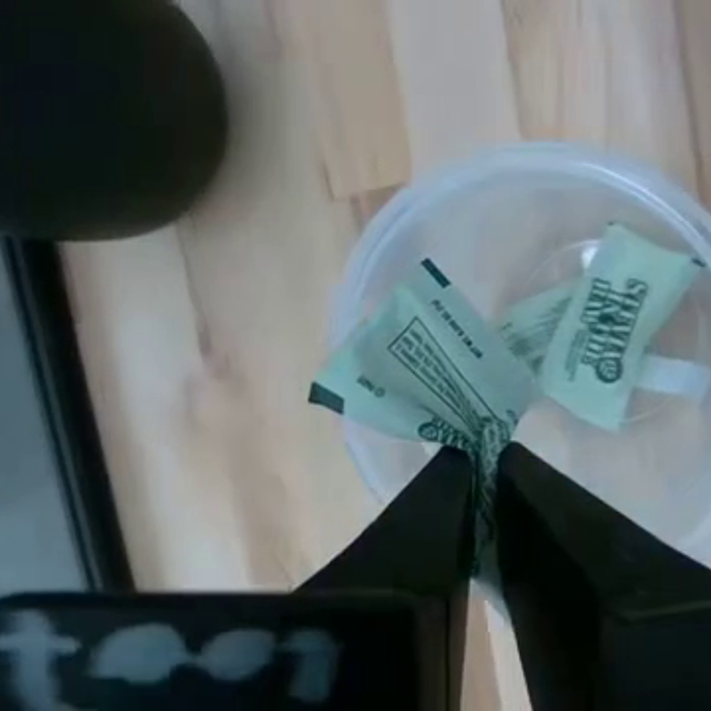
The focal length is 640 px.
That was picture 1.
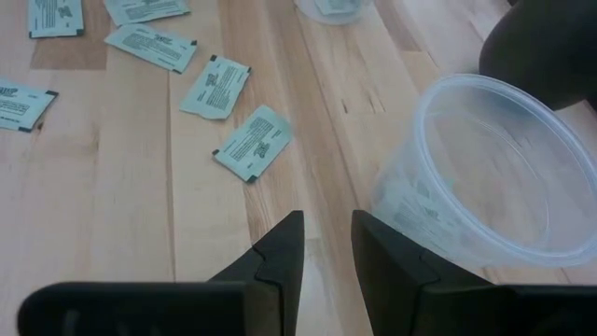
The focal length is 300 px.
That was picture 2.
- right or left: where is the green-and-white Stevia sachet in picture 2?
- left
